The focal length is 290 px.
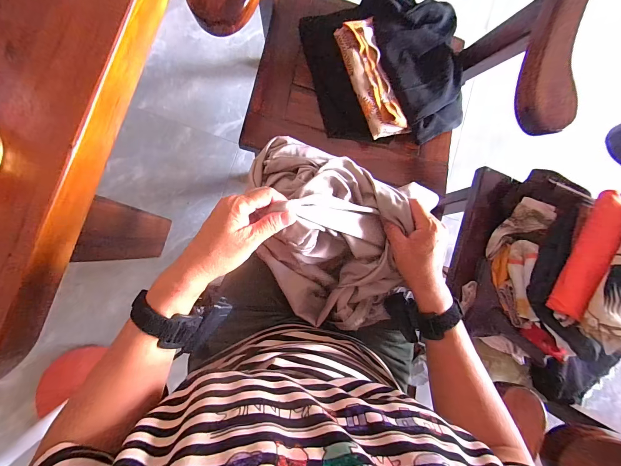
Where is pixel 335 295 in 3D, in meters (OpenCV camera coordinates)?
(0.036, 0.090, 0.423)

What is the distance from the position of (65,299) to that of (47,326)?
0.298 feet

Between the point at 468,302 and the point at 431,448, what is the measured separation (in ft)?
1.547

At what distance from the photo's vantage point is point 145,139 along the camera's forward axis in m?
0.977

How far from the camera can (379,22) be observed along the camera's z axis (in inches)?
25.52

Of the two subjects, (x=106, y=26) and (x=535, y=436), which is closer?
(x=106, y=26)

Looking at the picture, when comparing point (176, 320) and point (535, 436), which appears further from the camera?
point (535, 436)

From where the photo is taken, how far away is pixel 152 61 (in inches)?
40.03

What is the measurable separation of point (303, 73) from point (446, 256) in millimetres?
549

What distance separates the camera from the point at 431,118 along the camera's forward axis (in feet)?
2.133

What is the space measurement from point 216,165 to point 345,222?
0.791 metres

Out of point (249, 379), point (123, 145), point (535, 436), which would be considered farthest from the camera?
point (123, 145)

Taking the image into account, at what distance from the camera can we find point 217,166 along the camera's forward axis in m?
1.029

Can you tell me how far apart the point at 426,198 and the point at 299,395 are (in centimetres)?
35.4

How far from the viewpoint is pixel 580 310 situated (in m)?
0.472

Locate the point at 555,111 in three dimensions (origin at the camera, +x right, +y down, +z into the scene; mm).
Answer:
(389, -193, 465)

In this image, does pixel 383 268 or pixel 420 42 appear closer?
pixel 383 268

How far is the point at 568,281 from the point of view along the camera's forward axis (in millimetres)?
496

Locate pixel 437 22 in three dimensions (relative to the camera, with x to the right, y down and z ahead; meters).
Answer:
(0.282, -0.467, 0.651)

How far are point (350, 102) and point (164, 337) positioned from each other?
0.565m

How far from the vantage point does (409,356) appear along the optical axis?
47.7 centimetres

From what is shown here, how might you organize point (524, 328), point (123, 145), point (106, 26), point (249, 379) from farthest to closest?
point (123, 145)
point (524, 328)
point (106, 26)
point (249, 379)

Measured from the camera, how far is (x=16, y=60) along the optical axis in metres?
0.316
